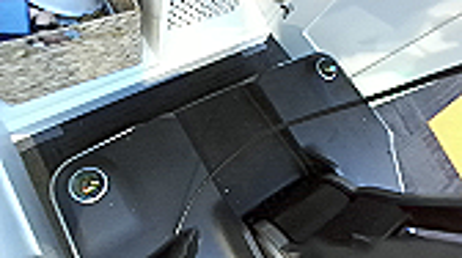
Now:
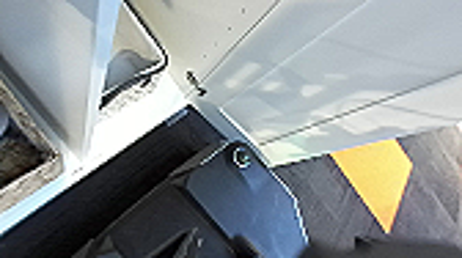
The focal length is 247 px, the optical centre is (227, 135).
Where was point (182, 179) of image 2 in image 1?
[255, 77]
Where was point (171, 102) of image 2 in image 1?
[251, 27]
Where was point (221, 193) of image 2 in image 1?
[297, 99]
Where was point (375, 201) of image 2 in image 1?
out of view
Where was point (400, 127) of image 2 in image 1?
out of view
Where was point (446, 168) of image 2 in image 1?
out of view
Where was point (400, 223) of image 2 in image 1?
out of view
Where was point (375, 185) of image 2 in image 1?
out of view
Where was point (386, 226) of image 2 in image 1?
out of view
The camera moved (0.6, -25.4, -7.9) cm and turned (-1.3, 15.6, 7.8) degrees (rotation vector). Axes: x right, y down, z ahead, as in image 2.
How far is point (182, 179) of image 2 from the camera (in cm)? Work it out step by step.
In image 1: (255, 77)
Lens distortion: small
Without the rotation = (255, 77) rotated by (1.3, -15.6, -7.8) degrees = (179, 72)
Disparity in y = 72 - 179 = -107 px
Pixels from centre = 72 - 135 = -63 px
Depth = (focal length * move down - pixels from centre * move ahead) / disparity = (247 * (-25.4) - (-63) * (-7.9)) / (-107) = (-6273.8 - 497.7) / (-107) = -6771.5 / (-107) = 63.3 cm
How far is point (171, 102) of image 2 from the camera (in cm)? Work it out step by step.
In image 1: (251, 27)
Lens distortion: small
Without the rotation = (251, 27) rotated by (1.3, -15.6, -7.8) degrees = (167, 20)
Disparity in y = 20 - 102 = -82 px
Pixels from centre = 20 - 135 = -115 px
Depth = (focal length * move down - pixels from centre * move ahead) / disparity = (247 * (-25.4) - (-115) * (-7.9)) / (-82) = (-6273.8 - 908.5) / (-82) = -7182.3 / (-82) = 87.6 cm
